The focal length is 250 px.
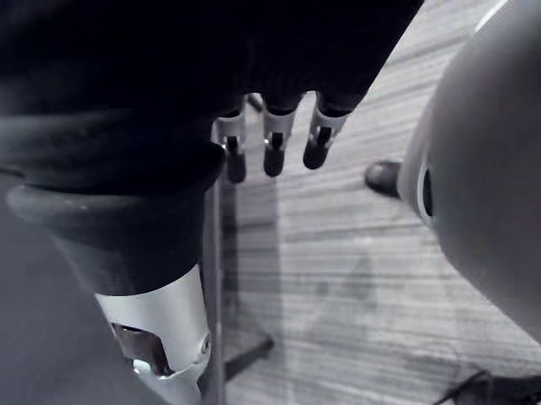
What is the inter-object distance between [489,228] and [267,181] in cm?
63.3

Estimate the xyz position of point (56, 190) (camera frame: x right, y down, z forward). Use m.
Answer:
(-0.041, -0.004, 0.050)

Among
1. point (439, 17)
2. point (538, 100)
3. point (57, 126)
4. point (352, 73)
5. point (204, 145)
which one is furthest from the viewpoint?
point (439, 17)

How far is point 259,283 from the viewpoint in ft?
2.460

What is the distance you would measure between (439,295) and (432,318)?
0.048 m

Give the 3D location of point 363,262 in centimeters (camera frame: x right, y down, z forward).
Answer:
(23.0, 11.9, 59.6)

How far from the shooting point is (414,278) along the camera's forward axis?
53.6 cm

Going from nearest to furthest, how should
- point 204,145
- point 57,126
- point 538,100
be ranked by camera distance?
point 57,126 < point 204,145 < point 538,100

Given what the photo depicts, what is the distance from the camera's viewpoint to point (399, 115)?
574 mm

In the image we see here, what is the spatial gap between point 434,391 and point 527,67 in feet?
2.015

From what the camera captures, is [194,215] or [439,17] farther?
[439,17]

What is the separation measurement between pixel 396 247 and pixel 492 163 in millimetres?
462

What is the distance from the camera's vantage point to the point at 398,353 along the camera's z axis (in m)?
0.543

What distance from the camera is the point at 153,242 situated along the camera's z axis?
0.060m

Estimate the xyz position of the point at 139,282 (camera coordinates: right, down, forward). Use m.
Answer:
(-0.031, 0.017, 0.063)

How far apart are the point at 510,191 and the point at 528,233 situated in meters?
0.022

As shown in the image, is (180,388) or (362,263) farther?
(362,263)

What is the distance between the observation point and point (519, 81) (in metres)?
0.120

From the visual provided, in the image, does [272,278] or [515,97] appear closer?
[515,97]

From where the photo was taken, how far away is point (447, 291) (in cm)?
50.3

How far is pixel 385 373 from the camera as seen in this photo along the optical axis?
0.553 m

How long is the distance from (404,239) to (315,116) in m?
0.511

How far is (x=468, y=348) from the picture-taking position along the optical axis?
1.570 ft
